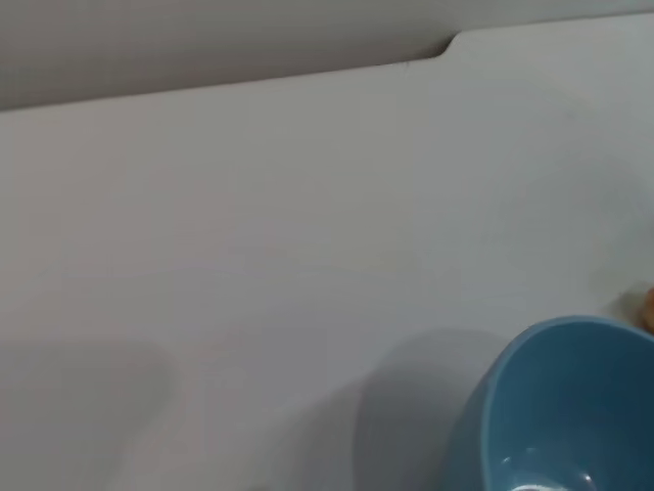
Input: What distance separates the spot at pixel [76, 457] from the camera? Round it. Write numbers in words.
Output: twenty-two centimetres
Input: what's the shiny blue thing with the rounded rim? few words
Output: A cup or bowl
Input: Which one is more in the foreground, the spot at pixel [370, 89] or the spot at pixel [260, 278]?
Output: the spot at pixel [260, 278]
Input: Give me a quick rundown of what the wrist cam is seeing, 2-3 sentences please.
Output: A smooth blue cup or bowl sits on a plain white surface, partly cut off at the lower right. A small bit of something orange-brown shows at the right edge, just past the rim. The rest of the surface is mostly empty, with some soft shadows and a greyish strip along the top.
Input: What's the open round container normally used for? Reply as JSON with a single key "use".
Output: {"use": "holding food or drink"}
